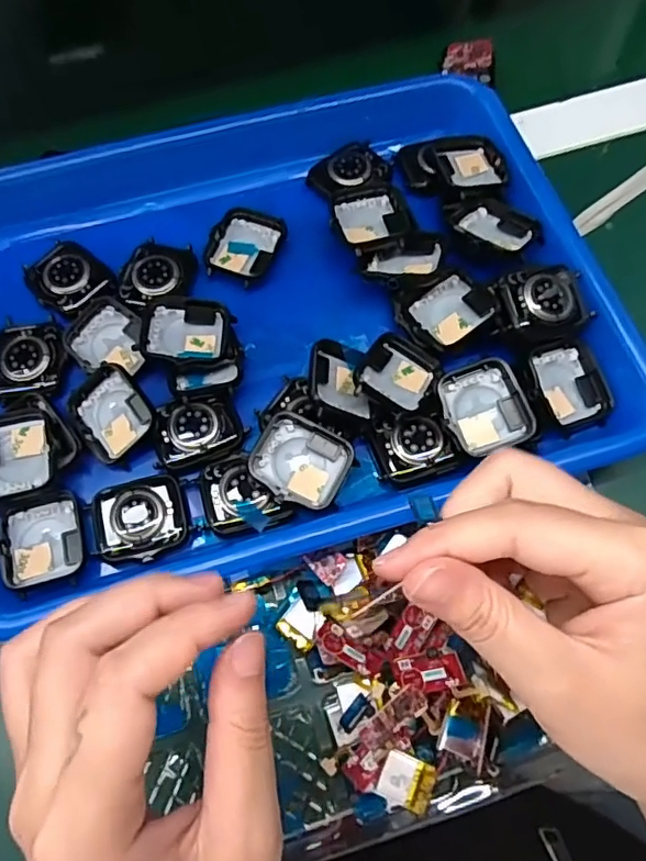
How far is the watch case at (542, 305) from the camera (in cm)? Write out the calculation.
Edges: (500, 315), (592, 314)
Physical span ≈ 4.5 cm
Apparent span = √((592 - 500)² + (315 - 314)²) = 92 px
Focal length ≈ 610 px
Depth = focal length · physical span / apparent span = 610 · 4.5 / 92 = 29.8 cm
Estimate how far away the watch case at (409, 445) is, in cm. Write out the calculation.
Edges: (372, 451), (461, 451)
Physical span ≈ 4.1 cm
Apparent span = 461 - 372 = 89 px
Depth = focal length · physical span / apparent span = 610 · 4.1 / 89 = 28.1 cm
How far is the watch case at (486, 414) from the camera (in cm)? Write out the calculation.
Edges: (468, 366), (499, 449)
Physical span ≈ 4.2 cm
Apparent span = √((499 - 468)² + (449 - 366)²) = 89 px
Depth = focal length · physical span / apparent span = 610 · 4.2 / 89 = 28.8 cm
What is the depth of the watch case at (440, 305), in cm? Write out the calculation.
Edges: (406, 330), (491, 290)
Physical span ≈ 4.7 cm
Apparent span = √((491 - 406)² + (330 - 290)²) = 94 px
Depth = focal length · physical span / apparent span = 610 · 4.7 / 94 = 30.5 cm
